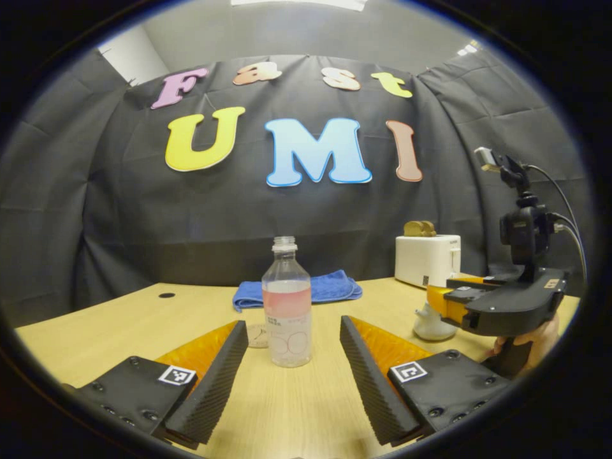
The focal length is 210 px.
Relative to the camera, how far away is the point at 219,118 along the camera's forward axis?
689 millimetres

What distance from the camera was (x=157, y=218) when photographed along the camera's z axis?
65.6 centimetres

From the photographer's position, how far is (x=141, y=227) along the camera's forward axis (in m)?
0.65

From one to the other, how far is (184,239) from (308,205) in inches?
19.18

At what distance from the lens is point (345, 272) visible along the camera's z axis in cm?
71.9

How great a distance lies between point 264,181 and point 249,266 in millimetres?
351

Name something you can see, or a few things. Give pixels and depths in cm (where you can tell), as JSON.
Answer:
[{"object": "wooden table", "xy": [102, 331]}, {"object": "round coaster", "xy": [259, 335], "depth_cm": 33.5}, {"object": "teapot", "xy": [428, 325], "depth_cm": 25.9}, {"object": "clear water bottle", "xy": [287, 306]}]

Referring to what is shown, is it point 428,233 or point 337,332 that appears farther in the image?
point 428,233

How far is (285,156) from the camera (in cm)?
69.1

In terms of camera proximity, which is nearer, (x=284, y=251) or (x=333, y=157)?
(x=284, y=251)

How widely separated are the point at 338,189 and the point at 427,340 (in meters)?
0.60

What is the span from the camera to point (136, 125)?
64.3 centimetres

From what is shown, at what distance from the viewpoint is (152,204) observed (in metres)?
0.65

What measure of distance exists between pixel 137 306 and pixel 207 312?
0.801 ft

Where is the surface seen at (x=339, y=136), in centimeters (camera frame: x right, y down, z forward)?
(13.8, -41.3, 71.8)

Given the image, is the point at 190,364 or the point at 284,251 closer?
the point at 190,364

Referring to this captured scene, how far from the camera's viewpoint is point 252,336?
0.33 m

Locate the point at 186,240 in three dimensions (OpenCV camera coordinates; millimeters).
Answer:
(-448, 47, 669)
